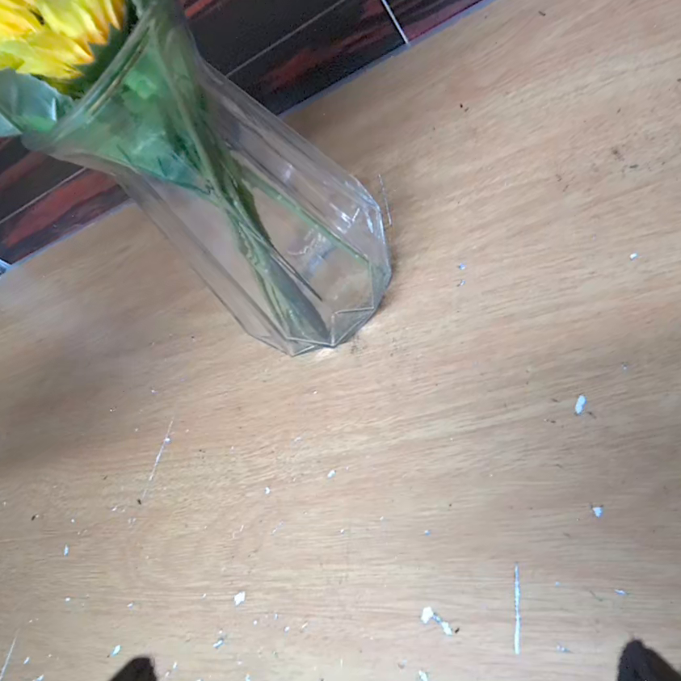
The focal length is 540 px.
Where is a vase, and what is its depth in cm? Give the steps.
Location: (268, 218)
Edge pixels: (105, 65), (380, 299)
Size in the image = √((380 − 105)² + (299 − 65)²) = 361 px
Actual size ≈ 17.6 cm
Depth = focal length × actual size / size in the image = 540 × 17.6 / 361 = 26.3 cm
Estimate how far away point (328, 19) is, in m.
0.460
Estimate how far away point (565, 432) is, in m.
0.245
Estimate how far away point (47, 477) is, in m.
0.473
